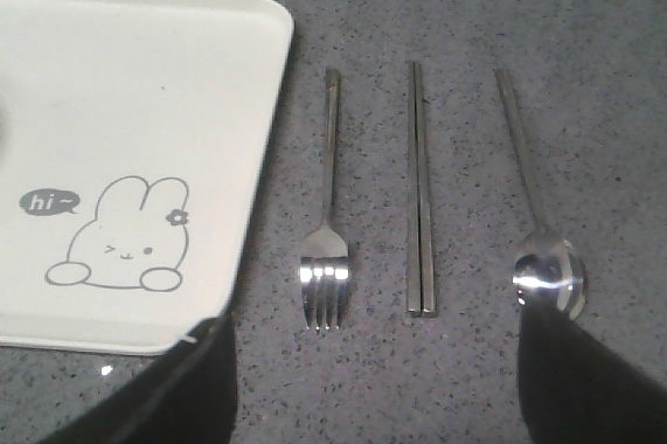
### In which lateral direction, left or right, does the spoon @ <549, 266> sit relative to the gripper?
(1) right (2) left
(1) right

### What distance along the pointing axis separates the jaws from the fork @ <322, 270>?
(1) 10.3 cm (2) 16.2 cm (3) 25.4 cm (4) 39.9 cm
(2) 16.2 cm

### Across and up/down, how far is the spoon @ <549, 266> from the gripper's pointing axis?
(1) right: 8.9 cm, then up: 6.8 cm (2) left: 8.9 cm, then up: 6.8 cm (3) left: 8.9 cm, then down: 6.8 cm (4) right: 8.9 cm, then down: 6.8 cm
(4) right: 8.9 cm, then down: 6.8 cm

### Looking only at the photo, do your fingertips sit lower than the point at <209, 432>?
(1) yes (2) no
(2) no

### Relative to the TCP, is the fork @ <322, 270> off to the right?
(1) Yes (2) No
(2) No

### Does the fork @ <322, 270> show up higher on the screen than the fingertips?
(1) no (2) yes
(2) yes

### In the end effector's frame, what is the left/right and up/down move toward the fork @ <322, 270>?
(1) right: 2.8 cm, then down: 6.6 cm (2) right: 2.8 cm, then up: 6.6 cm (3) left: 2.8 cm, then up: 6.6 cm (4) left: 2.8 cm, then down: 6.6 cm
(4) left: 2.8 cm, then down: 6.6 cm

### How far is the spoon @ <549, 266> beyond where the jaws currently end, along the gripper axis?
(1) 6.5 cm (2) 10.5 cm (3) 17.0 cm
(3) 17.0 cm

